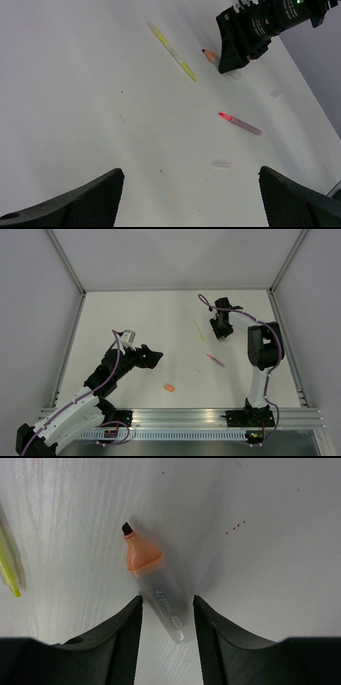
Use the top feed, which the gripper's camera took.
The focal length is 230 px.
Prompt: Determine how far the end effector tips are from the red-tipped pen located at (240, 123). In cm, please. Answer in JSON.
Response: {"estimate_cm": 33.2}

